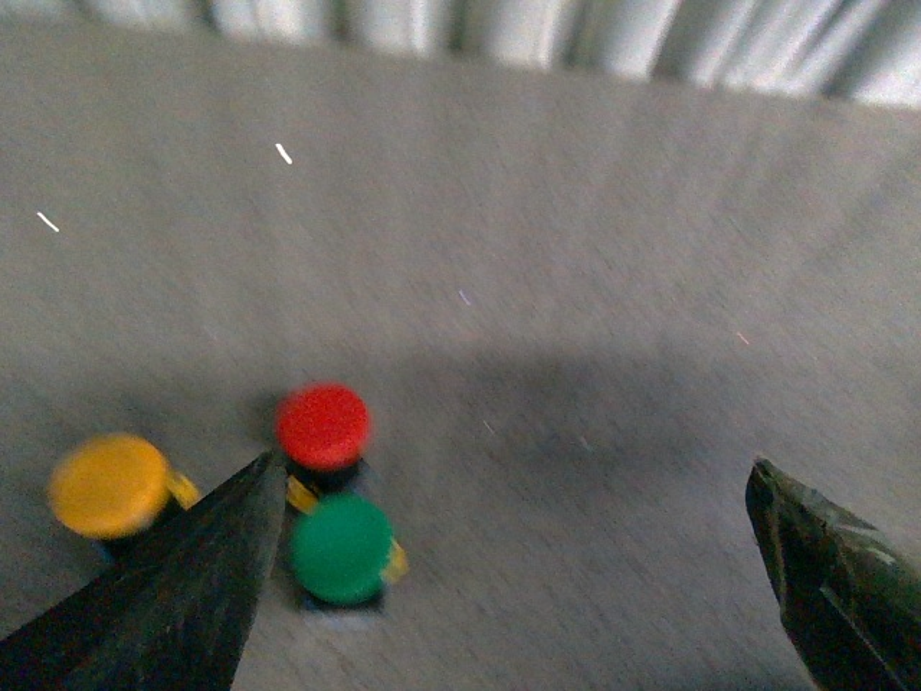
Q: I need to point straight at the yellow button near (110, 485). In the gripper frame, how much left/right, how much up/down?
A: The in-plane displacement from the gripper axis to the yellow button near (110, 485) amounts to 5.3 inches left and 2.9 inches down.
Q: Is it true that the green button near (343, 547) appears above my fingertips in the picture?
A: No.
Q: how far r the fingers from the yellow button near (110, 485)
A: The yellow button near (110, 485) lies roughly 6.8 inches from the fingertips.
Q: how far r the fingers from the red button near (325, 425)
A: The red button near (325, 425) lies roughly 6.2 inches from the fingertips.
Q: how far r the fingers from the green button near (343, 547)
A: The green button near (343, 547) lies roughly 5.5 inches from the fingertips.
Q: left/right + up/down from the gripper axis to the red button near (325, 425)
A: Aligning the claw with the red button near (325, 425) in the gripper's frame takes 2.6 inches left and 3.1 inches down.
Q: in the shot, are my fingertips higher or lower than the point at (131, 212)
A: In the shot, the fingertips appear lower than the point at (131, 212).
